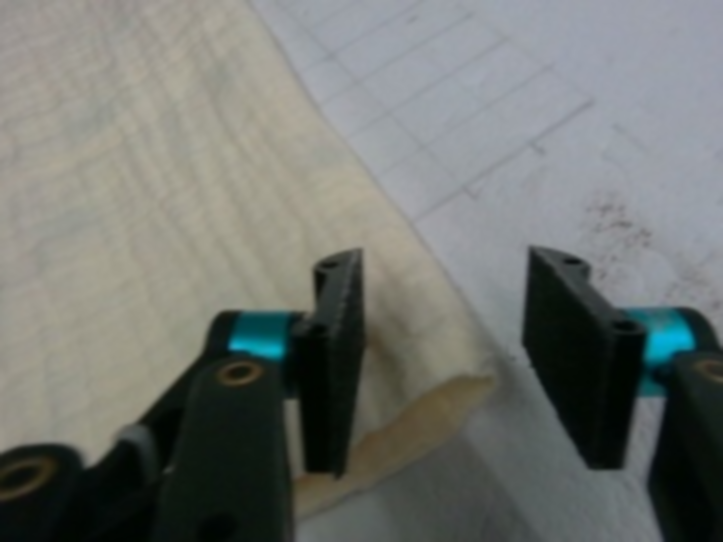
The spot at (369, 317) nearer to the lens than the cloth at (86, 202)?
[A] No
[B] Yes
[B] Yes
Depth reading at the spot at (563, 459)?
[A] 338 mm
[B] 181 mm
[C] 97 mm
[C] 97 mm
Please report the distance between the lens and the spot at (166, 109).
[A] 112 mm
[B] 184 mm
[B] 184 mm
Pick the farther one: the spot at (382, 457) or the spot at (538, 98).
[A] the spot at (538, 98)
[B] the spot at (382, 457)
[A] the spot at (538, 98)
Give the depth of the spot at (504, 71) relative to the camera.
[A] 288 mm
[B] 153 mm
[B] 153 mm
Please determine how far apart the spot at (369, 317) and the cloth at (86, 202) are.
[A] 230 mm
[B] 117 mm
[B] 117 mm
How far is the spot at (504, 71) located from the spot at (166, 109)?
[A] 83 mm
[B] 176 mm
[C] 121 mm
[C] 121 mm
